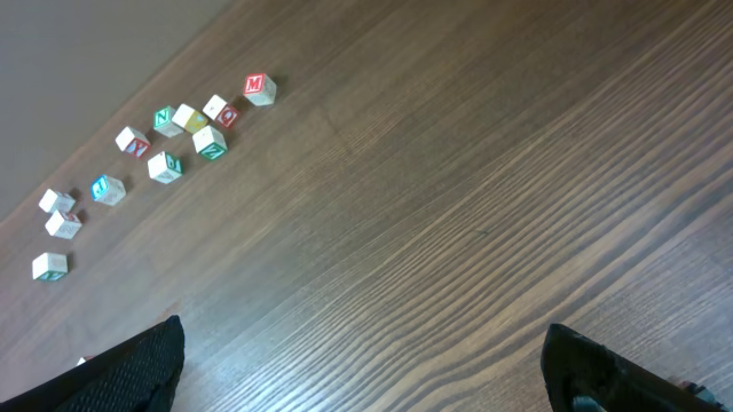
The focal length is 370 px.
Sliding the numbered block at (260, 87) straight sideways in the image until it meets the pale wooden cube at (57, 200), which direction would it travel: right or left?

left

If the wrist rolled 180 degrees so the camera is upside down, would the pale wooden cube at (57, 200) show up to the right or left of the numbered block at (260, 87)?

right

From which side should air be blown at the green-lettered cube at (166, 127) to move it away from the photo's middle, left or right?

right

Once the picture is rotated 180 degrees, which would have the smaller top-origin y pixel value, the numbered block at (260, 87) or the pale wooden cube at (57, 200)?

the pale wooden cube

